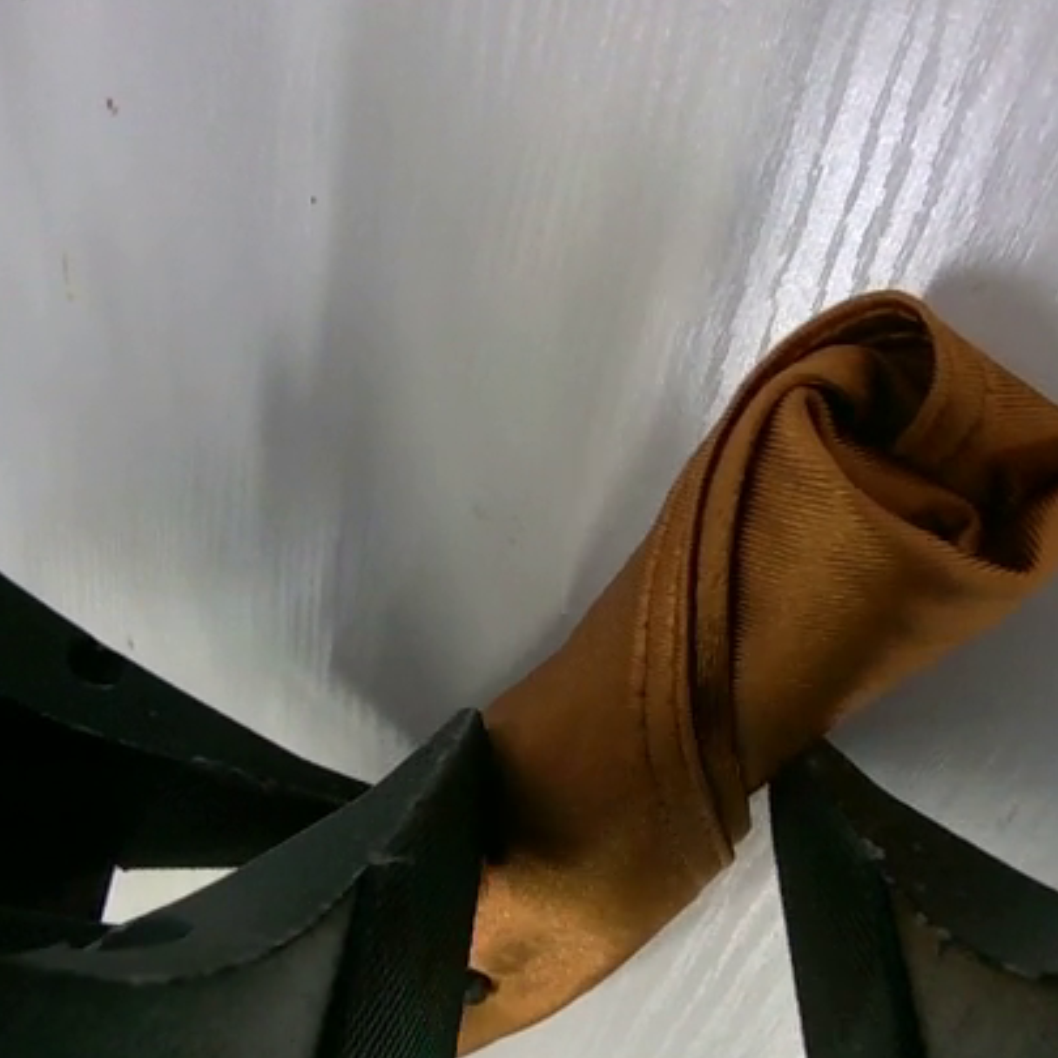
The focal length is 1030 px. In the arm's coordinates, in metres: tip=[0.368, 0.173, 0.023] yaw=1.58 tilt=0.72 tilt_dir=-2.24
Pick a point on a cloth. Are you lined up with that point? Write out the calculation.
Cloth: pixel (886, 492)
Going straight down, the gripper lands at: (627, 717)
Error right in the picture ≈ 0.036 m
Error up in the picture ≈ 0.045 m
Picture right, in the arm's axes = (cos(yaw), sin(yaw)) = (cos(1.58), sin(1.58)) = (-0.009, 1.000)
Picture up, in the arm's axes = (-sin(yaw), cos(yaw)) = (-1.000, -0.009)
Move = error right * picture right + error up * picture up = 0.036 * (-0.009, 1.000) + 0.045 * (-1.000, -0.009) = (-0.045, 0.036) m
New position = tip + move = (0.368, 0.173) + (-0.045, 0.036) = (0.323, 0.209) m
Distance to move = sqrt((-0.045)^2 + 0.036^2) = 0.058 m
Lined up (within 0.02 m)? 0.058 >= 0.02, so no
